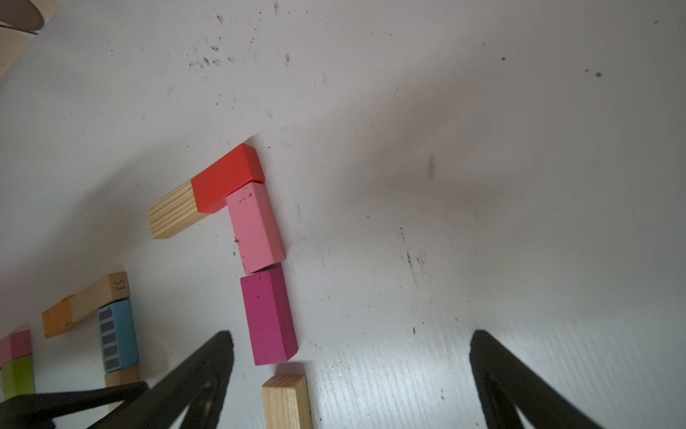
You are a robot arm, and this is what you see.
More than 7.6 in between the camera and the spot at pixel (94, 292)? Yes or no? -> Yes.
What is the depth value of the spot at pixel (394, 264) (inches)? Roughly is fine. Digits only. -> 7
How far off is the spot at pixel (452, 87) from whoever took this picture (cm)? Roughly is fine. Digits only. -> 16
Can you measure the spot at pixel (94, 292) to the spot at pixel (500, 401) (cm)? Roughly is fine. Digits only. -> 36
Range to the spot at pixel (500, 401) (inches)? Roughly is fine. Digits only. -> 3
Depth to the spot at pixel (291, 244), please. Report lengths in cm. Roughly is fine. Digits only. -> 19
